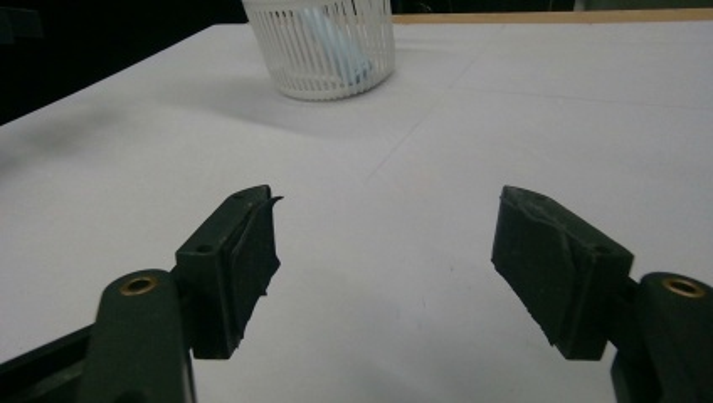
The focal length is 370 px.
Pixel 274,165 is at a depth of 268mm.
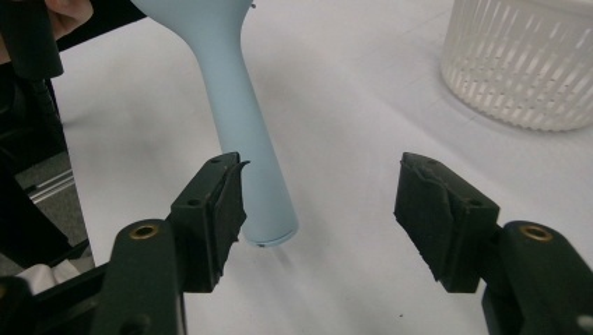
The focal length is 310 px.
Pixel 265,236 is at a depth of 149mm.
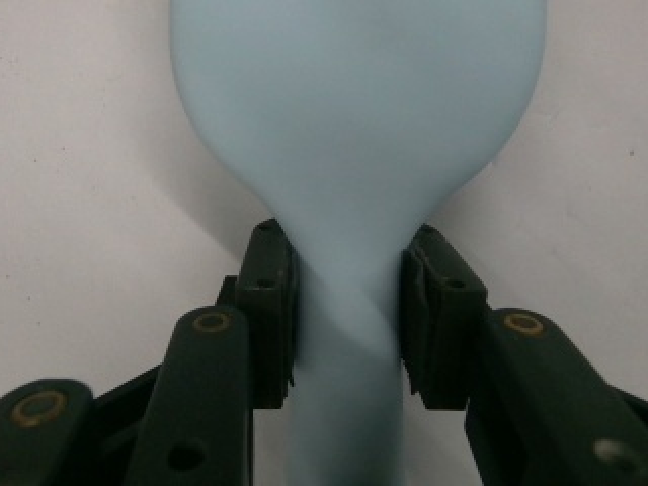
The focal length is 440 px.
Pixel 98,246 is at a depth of 112mm.
